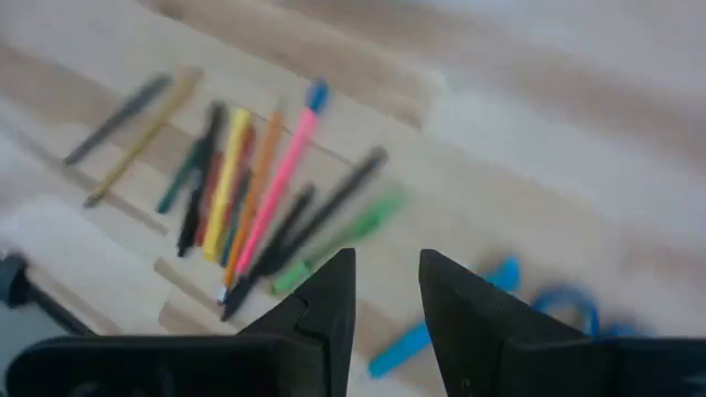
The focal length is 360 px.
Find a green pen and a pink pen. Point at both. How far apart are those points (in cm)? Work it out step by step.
Green pen: at (376, 214), depth ≈ 26.9 cm
Pink pen: at (320, 88), depth ≈ 28.4 cm
Offset across the image ≈ 10.8 cm
Depth offset = 28.4 - 26.9 = 1.5 cm
Straight-line distance = √(offset across the image² + depth offset²) = √(10.8² + 1.5²) = 10.9 cm
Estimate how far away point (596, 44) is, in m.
0.23
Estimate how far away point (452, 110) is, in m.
0.26
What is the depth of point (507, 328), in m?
0.06
